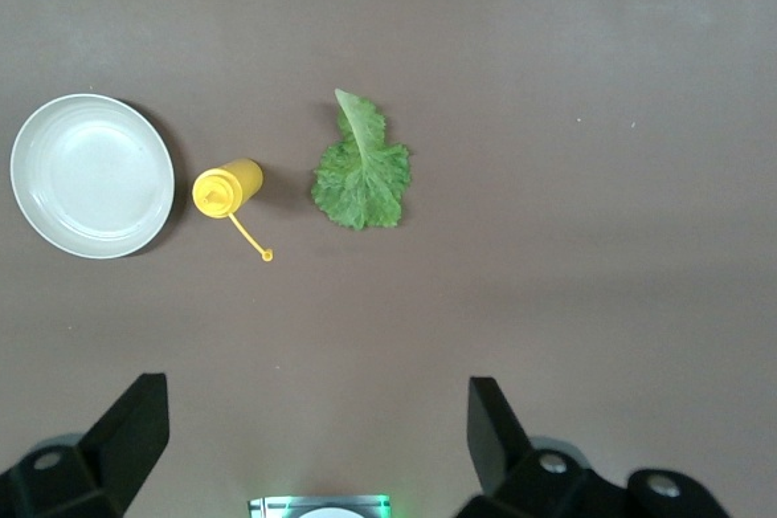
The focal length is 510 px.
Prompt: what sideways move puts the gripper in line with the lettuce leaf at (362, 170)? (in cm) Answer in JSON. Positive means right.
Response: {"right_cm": 2.1}

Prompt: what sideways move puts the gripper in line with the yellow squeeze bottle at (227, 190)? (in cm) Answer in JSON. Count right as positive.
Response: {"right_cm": -10.8}

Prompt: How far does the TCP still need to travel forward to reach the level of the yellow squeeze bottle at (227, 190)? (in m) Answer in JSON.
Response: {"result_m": 0.324}

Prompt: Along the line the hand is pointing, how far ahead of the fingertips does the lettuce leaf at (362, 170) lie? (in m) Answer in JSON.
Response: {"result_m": 0.445}

